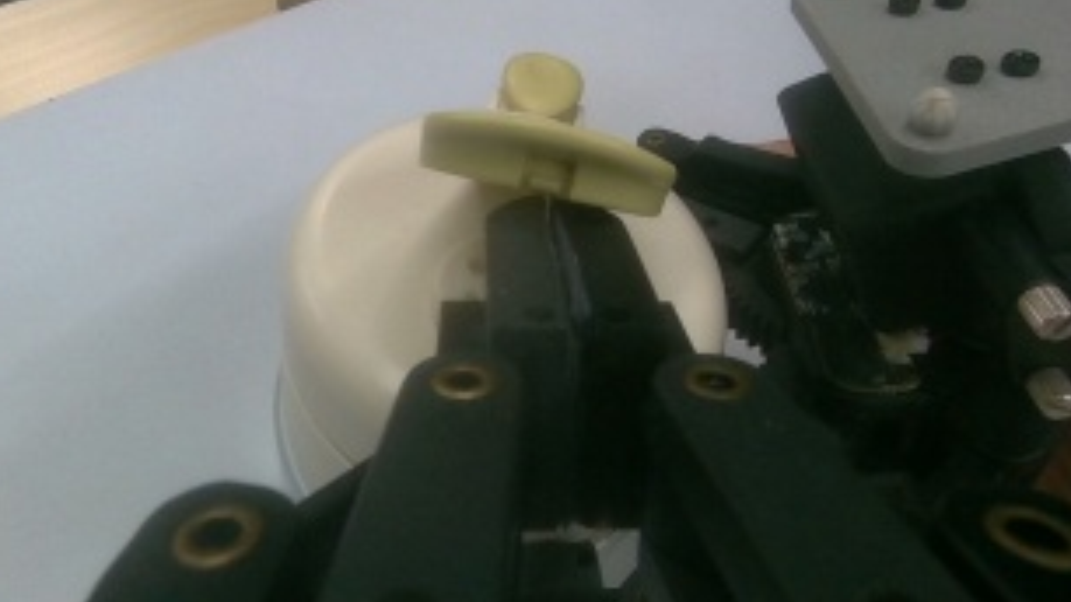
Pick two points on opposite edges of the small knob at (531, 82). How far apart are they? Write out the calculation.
Real size ~ 1.9 cm
Opposite edges: (501, 76), (583, 93)
Size in the image = sqrt((583 - 501)**2 + (93 - 76)**2) = 84 px
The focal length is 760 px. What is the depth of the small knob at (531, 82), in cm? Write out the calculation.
Distance = focal length * real size / size in the image = 760 * 1.9 / 84 = 17.2 cm
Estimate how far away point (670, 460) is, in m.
0.07
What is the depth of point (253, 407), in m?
0.23
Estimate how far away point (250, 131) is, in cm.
30.6
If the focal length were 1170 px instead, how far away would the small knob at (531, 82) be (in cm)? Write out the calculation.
Distance = focal length * real size / size in the image = 1170 * 1.9 / 84 = 26.5 cm
